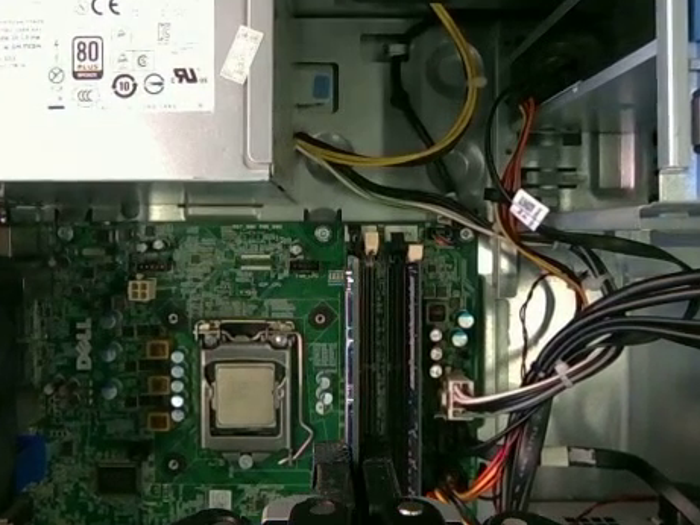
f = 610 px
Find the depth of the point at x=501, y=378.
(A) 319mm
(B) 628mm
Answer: A
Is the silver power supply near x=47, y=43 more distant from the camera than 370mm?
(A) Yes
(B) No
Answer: B
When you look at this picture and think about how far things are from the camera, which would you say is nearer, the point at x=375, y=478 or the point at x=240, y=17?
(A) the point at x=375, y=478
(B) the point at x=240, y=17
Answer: A
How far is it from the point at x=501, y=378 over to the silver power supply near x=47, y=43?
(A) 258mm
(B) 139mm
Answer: A
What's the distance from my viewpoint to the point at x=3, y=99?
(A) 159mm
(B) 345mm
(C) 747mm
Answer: A
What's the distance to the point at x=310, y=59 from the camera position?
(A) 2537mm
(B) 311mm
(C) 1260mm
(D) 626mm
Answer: B
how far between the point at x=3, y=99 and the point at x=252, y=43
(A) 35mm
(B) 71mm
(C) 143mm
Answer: B
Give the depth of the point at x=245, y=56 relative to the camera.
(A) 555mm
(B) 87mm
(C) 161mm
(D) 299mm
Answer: C
